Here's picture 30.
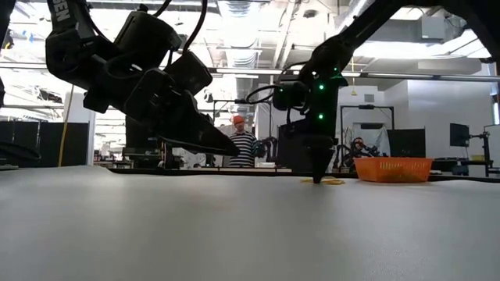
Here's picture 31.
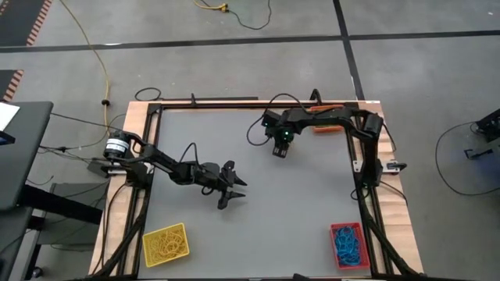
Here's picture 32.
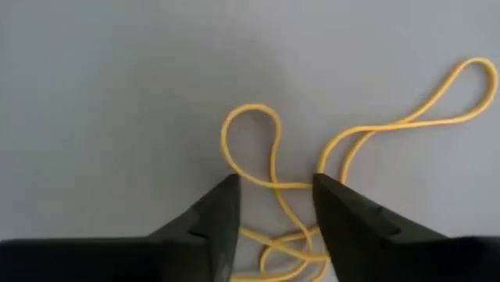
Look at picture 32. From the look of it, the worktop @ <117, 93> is 0.085 meters from the camera.
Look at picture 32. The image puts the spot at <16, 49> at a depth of 0.079 meters.
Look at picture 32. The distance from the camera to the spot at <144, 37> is 0.082 meters.
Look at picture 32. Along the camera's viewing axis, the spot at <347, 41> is 0.090 meters out.
